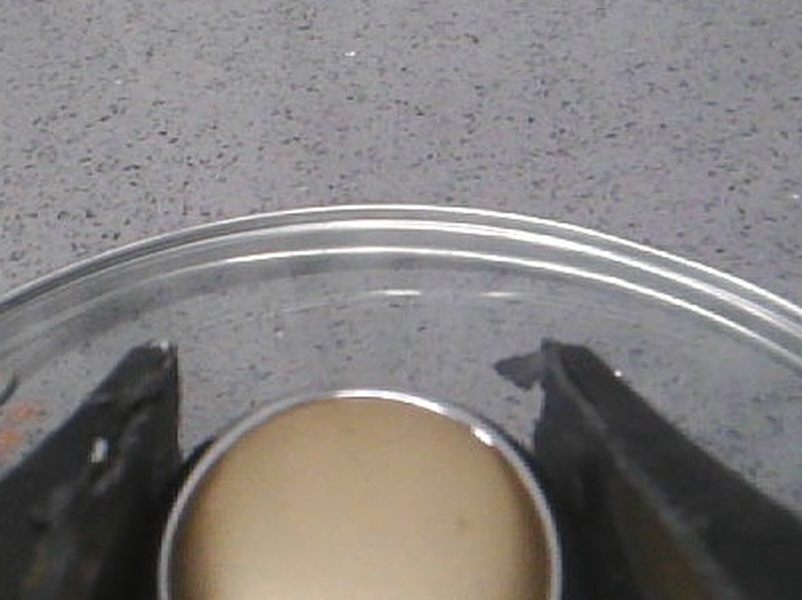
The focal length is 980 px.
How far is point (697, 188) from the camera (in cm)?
24.9
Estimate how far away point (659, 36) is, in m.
0.310
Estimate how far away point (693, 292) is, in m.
0.215
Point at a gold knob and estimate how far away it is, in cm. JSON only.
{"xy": [364, 555], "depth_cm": 9.4}
